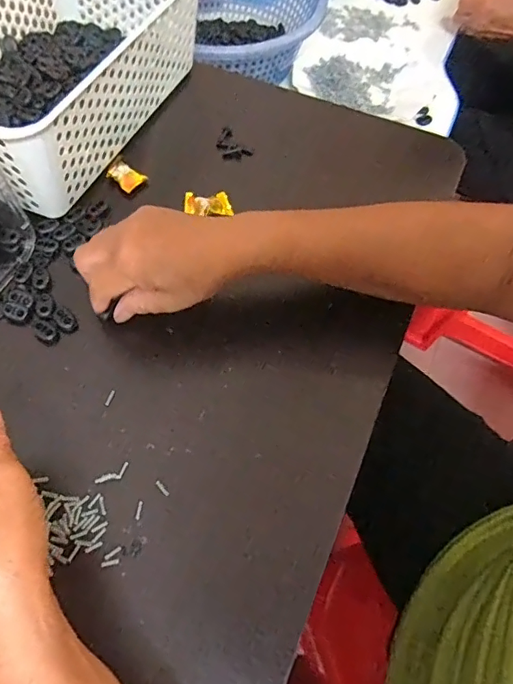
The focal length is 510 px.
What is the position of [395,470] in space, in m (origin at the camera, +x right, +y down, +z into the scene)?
(0.136, 0.126, 0.548)

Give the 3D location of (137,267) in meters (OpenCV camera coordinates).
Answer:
(-0.077, -0.049, 0.321)

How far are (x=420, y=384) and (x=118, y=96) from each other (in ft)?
1.377

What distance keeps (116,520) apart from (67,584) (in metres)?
0.043

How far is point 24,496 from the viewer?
246 mm

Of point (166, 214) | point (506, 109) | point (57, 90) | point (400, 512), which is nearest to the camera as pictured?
point (166, 214)

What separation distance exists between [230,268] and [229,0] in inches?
25.22

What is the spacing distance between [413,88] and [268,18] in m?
0.252

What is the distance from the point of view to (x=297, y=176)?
54.4 centimetres

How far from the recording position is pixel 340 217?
366 mm

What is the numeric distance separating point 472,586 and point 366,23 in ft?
2.551

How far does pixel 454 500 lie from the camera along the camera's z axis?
1.763ft

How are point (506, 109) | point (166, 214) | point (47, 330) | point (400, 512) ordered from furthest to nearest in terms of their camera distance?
1. point (506, 109)
2. point (400, 512)
3. point (47, 330)
4. point (166, 214)

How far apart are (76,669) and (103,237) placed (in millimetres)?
249

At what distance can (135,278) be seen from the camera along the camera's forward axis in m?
0.327

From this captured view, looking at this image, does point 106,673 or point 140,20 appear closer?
point 106,673

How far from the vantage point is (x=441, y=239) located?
35.2 centimetres

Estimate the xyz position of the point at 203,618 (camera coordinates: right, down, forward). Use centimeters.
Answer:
(-3.3, 16.0, 31.6)

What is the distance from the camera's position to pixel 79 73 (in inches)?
18.23

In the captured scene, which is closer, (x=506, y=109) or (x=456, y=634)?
(x=456, y=634)

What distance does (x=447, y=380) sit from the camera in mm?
1265

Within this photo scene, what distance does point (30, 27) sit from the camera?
51.9cm
